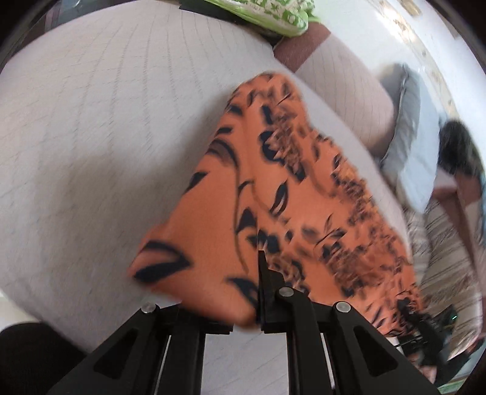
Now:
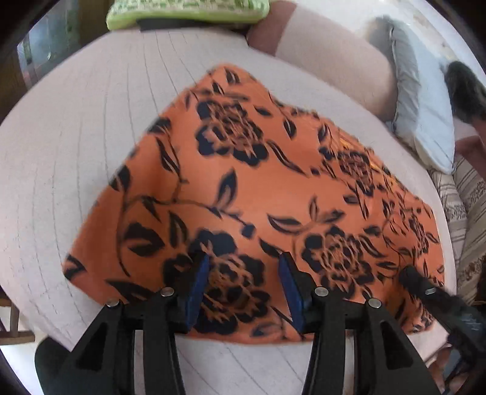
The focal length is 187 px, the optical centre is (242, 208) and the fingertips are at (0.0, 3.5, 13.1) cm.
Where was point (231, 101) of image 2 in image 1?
[282, 113]
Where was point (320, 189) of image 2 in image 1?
[333, 209]
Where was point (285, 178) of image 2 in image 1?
[315, 196]
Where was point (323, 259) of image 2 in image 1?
[332, 265]
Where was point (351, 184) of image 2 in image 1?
[351, 209]
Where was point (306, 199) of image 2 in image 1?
[325, 216]
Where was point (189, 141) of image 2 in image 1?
[253, 142]
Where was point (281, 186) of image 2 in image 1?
[311, 202]
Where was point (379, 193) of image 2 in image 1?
[367, 220]
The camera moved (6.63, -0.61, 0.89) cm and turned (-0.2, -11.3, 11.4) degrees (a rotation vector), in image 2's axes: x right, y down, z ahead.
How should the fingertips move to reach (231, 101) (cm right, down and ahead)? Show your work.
Match in image 1: (282, 113)
Lens distortion: noticeable, but triangulation still works here
Without the rotation = (282, 113) rotated by (0.2, 11.3, -11.4) degrees = (301, 97)
Disparity in x = 301 - 231 = 70 px
Pixels from centre = 301 - 242 = 59 px
Depth = (focal length * move right - pixels from centre * move ahead) / disparity = (187 * 6.63 - 59 * 0.89) / 70 = (1239.81 - 52.51) / 70 = 1187.3 / 70 = 17.0 cm
Right of the camera: about -1.2 cm
Down from the camera: about -11.0 cm
Offset = (right, down, depth) - fingertips = (-1.2, -11.0, 17.0) - (0.0, 3.5, 13.1) = (-1.2, -14.5, 3.9) cm
Between the fingers? no
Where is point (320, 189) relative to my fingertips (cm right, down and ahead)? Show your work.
Match in image 1: (333, 209)
Lens distortion: too large to triangulate
Depth: about 16.3 cm
Right of the camera: about 7.3 cm
Down from the camera: about -1.8 cm
Offset = (right, down, depth) - fingertips = (7.3, -1.8, 16.3) - (0.0, 3.5, 13.1) = (7.3, -5.3, 3.2) cm
Between the fingers? no
